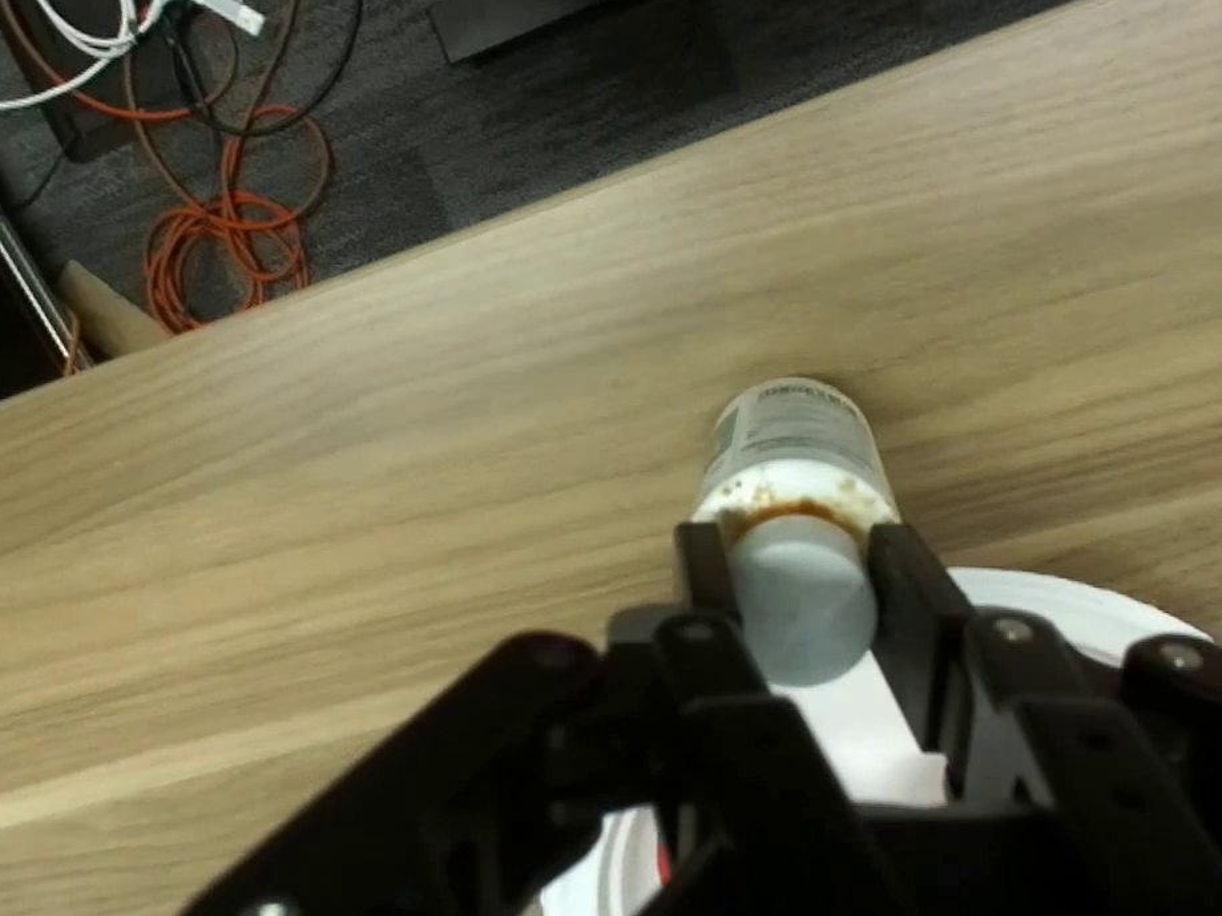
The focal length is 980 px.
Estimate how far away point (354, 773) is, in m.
0.10
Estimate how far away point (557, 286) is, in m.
0.26
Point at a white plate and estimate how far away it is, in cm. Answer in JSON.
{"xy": [887, 773], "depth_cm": 28.2}
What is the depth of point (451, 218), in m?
1.30
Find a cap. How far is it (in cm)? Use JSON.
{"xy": [798, 573], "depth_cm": 15.9}
